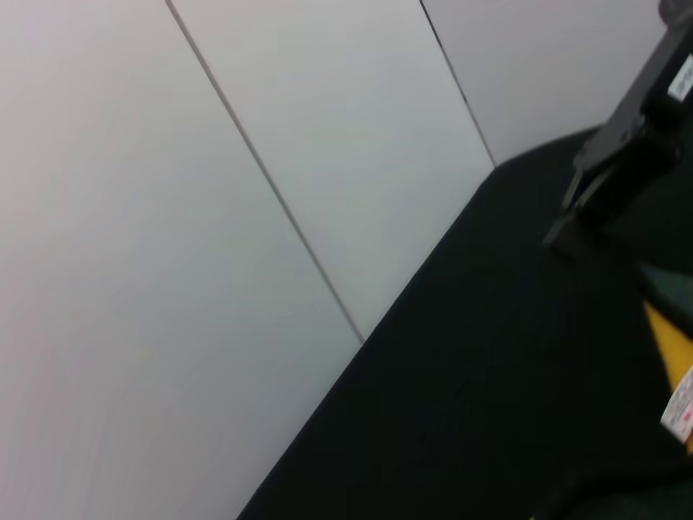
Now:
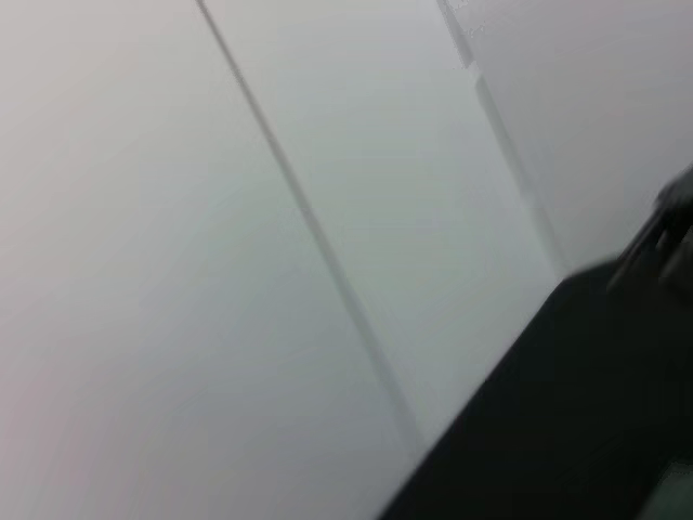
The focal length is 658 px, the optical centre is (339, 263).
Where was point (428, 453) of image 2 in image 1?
[354, 347]
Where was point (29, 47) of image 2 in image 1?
out of view
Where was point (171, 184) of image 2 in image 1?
[45, 49]
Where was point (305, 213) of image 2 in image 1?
[212, 90]
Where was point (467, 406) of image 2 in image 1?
[394, 299]
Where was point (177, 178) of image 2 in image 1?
[51, 41]
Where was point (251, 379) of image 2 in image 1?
[157, 275]
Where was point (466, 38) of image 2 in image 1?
out of view
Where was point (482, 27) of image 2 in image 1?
out of view
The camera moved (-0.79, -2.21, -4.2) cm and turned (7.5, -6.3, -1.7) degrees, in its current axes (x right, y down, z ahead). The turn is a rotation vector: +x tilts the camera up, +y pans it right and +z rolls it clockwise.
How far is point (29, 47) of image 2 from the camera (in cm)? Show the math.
Same point in image 1: out of view, so can't triangulate
Estimated depth ≈ 43.0 cm
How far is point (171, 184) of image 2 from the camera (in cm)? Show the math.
Same point in image 1: (45, 49)
Lens distortion: small
With the camera's turn undone = (45, 49) rotated by (-7.5, 6.3, 1.7) degrees = (141, 141)
Shift in y = 141 − 184 = -43 px
Pixels from centre = 141 − 263 = -122 px
Depth = (focal length × move down − pixels from centre × move ahead) / shift = (658 × (-2.21) − (-122) × (-4.2)) / (-43) = (-1454.18 − 512.4) / (-43) = -1966.58 / (-43) = 45.7 cm
